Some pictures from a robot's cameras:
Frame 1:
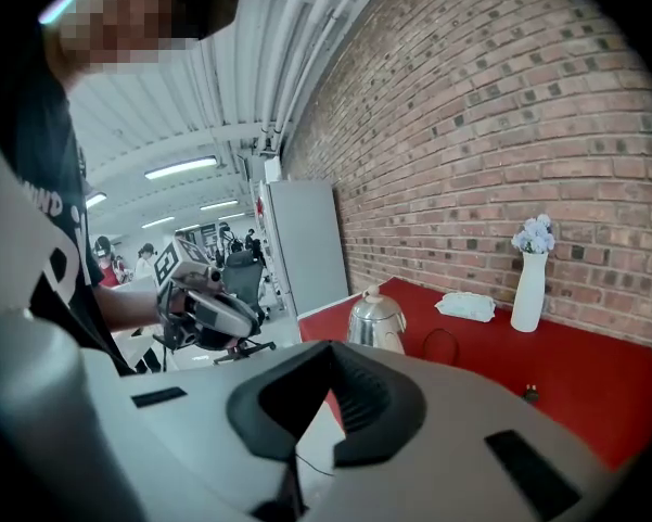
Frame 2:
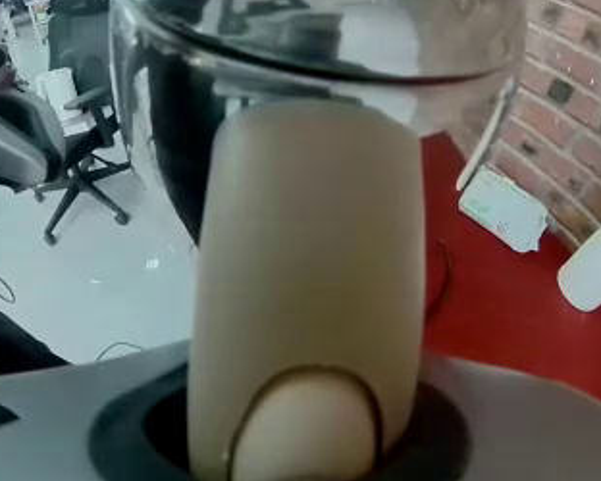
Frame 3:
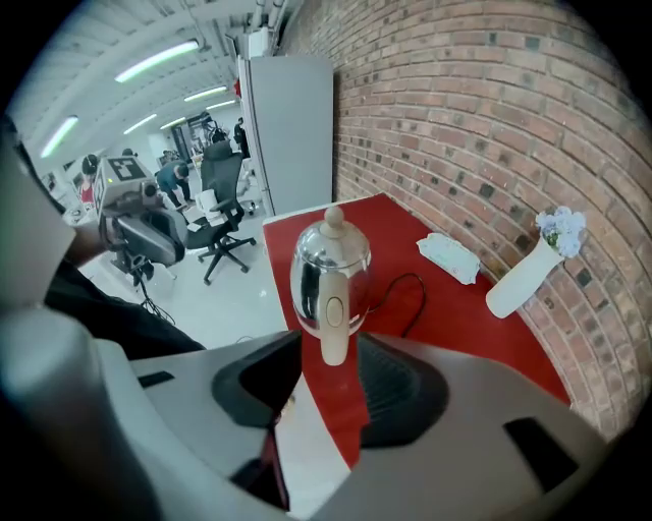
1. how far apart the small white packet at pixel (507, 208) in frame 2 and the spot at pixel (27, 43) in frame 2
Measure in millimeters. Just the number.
5329
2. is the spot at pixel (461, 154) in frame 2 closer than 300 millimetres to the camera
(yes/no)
no
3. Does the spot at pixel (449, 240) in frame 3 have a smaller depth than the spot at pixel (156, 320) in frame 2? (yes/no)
yes
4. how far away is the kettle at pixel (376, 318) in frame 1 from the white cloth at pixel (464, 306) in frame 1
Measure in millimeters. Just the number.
415
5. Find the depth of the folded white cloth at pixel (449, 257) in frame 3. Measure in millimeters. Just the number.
383
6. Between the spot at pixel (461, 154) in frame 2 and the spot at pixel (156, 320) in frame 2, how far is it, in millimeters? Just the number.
1172
